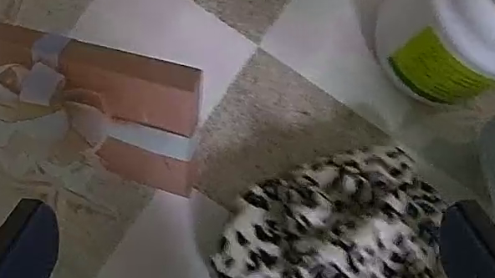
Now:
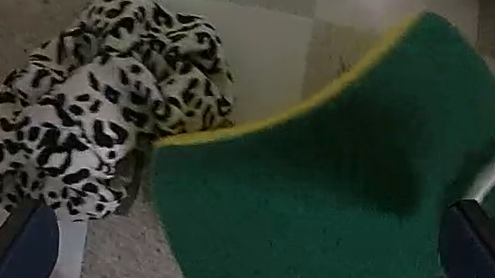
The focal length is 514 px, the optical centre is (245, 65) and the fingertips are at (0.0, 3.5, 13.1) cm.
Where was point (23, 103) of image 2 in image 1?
[303, 229]
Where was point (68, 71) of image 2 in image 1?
[341, 210]
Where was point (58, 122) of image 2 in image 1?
[343, 266]
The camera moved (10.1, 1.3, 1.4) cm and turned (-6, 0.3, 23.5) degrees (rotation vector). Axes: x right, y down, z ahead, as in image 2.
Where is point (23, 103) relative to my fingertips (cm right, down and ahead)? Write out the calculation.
Match in image 1: (303, 229)
Lens distortion: noticeable, but triangulation still works here
Corrected for the turn = (303, 229) rotated by (6, -0.3, -23.5) degrees = (347, 138)
Shift in x = 347 - 23 = 324 px
Pixels from centre = 347 - 245 = 102 px
Depth = (focal length * move right - pixels from centre * move ahead) / shift = (514 * 10.1 - 102 * 1.4) / 324 = (5191.4 - 142.8) / 324 = 5048.6 / 324 = 15.6 cm
Right of the camera ~ -7.2 cm
Down from the camera ~ 1.2 cm
From the fingertips = (right, down, depth) - fingertips = (-7.2, 1.2, 15.6) - (0.0, 3.5, 13.1) = (-7.2, -2.3, 2.5) cm
Between the fingers? no
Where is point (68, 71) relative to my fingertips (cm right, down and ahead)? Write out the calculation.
Match in image 1: (341, 210)
Lens distortion: small
Corrected for the turn = (341, 210) rotated by (6, -0.3, -23.5) degrees = (375, 106)
Shift in x = 375 - 68 = 307 px
Pixels from centre = 375 - 245 = 130 px
Depth = (focal length * move right - pixels from centre * move ahead) / shift = (514 * 10.1 - 130 * 1.4) / 307 = (5191.4 - 182) / 307 = 5009.4 / 307 = 16.3 cm
Right of the camera ~ -5.9 cm
Down from the camera ~ 0.2 cm
From the fingertips = (right, down, depth) - fingertips = (-5.9, 0.2, 16.3) - (0.0, 3.5, 13.1) = (-5.9, -3.3, 3.2) cm
Between the fingers? no
